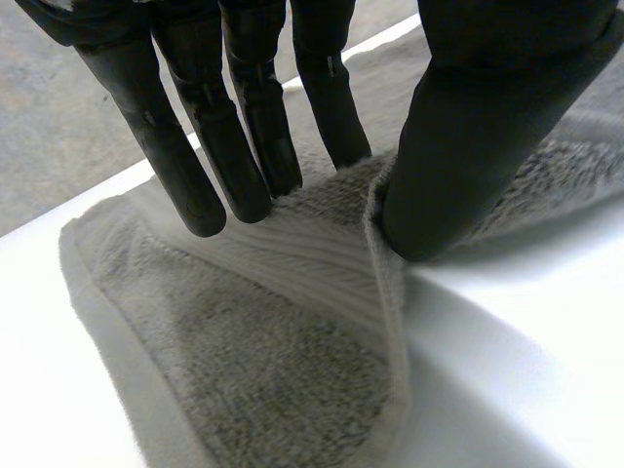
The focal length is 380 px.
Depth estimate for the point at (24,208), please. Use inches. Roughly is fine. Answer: About 22 in.
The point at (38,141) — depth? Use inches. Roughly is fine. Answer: Somewhere near 21 in.
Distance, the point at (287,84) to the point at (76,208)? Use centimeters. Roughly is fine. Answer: Around 38 cm.
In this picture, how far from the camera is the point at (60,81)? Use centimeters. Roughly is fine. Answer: Roughly 53 cm from the viewpoint.
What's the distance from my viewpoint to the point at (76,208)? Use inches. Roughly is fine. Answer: Estimated at 20 in.
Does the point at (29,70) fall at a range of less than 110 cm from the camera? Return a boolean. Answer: True
